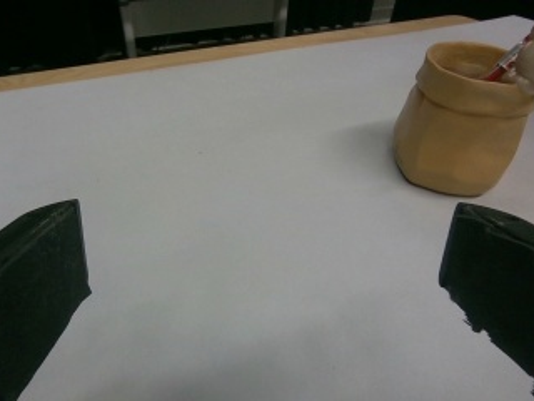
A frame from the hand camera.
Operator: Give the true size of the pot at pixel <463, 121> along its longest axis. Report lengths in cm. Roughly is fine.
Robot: 11 centimetres
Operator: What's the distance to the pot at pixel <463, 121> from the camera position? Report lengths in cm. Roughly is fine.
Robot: 22 centimetres
